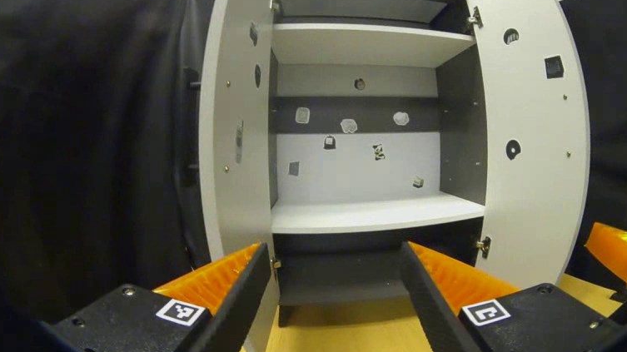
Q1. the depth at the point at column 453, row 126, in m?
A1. It's roughly 0.636 meters from the lens.

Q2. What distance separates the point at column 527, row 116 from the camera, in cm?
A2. Roughly 34.9 centimeters from the viewpoint.

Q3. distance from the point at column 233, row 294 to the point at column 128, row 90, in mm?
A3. Somewhere around 734 millimeters.

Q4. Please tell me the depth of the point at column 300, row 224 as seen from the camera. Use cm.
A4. It's 52.6 centimeters away.

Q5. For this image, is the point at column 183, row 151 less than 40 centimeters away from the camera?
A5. no

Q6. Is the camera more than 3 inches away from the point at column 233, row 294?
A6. yes

